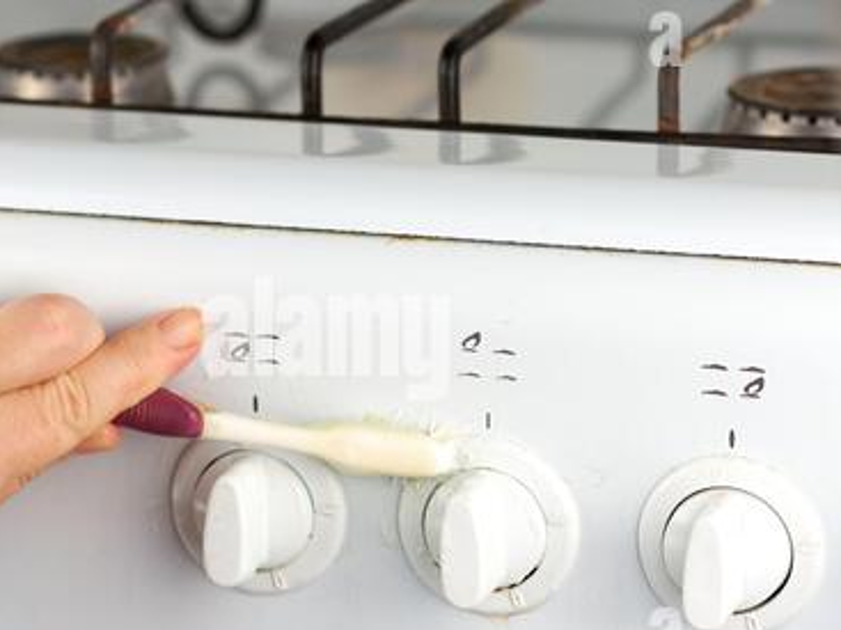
[request] the depth at the white stove knob near (725, 555)? No need to be exact.
[reply] The camera is 102 cm from the white stove knob near (725, 555).
[request] How far is the gas burner near (74, 69) to the white stove knob near (725, 555)? No need to be exact.
[reply] My estimate is 46 cm.
